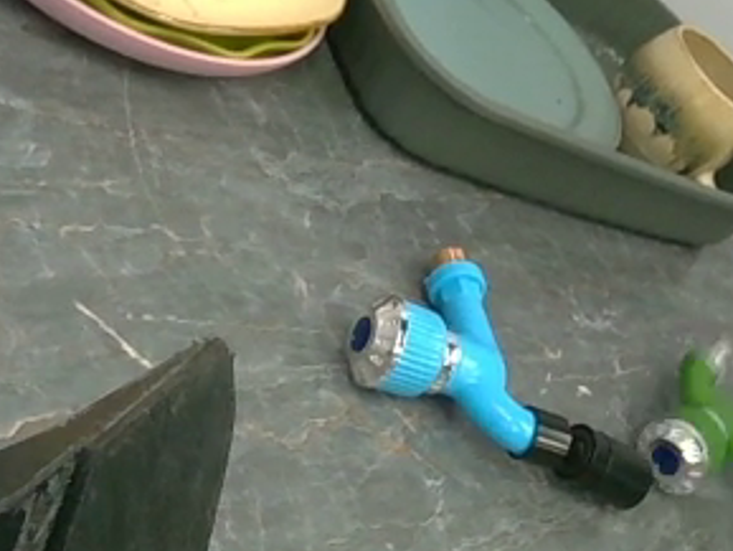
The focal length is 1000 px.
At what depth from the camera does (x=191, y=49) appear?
1.462 ft

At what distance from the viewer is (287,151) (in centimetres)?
48.6

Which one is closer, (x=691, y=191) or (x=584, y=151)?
(x=584, y=151)

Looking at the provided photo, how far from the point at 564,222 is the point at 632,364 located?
0.102 metres

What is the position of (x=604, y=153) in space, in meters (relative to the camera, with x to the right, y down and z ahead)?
(0.132, -0.068, 0.538)

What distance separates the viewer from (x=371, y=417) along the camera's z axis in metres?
0.406

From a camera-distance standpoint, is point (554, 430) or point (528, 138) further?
point (528, 138)

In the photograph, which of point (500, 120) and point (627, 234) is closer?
point (500, 120)

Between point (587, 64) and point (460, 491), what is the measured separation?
37.8 cm

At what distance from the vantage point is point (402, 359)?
0.393 meters

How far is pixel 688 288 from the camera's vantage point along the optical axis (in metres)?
0.631

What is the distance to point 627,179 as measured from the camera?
1.855 ft

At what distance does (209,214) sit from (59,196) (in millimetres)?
63

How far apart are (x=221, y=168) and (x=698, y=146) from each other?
0.348 m

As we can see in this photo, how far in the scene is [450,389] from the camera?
0.413m

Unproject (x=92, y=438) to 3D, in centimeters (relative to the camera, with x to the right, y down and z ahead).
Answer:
(-2.8, 1.7, 11.0)

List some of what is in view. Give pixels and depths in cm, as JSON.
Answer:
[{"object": "faucets", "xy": [480, 397], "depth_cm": 41.1}]

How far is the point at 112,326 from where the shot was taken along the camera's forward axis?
367mm
